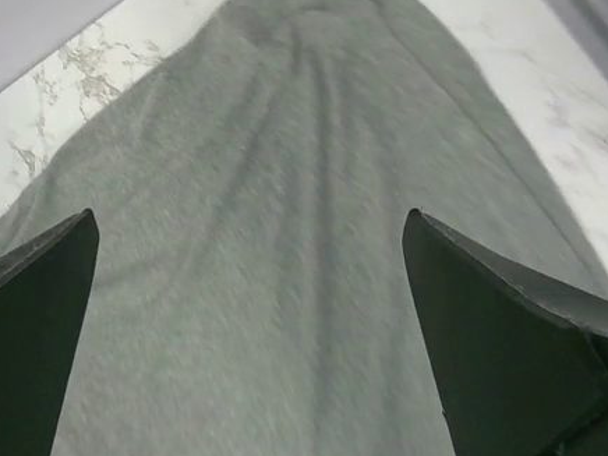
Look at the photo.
If I'm looking through this camera, how far away is the grey cloth near (253, 179), in cm?
44.1 cm.
